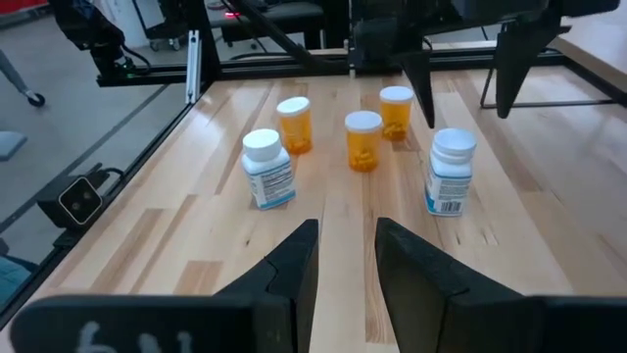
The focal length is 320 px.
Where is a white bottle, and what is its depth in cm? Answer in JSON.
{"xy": [266, 165], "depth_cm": 33.9}
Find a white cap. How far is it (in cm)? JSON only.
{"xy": [364, 122], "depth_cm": 37.9}
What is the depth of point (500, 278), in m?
0.278
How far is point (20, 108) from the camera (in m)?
3.003
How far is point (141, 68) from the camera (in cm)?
77.0
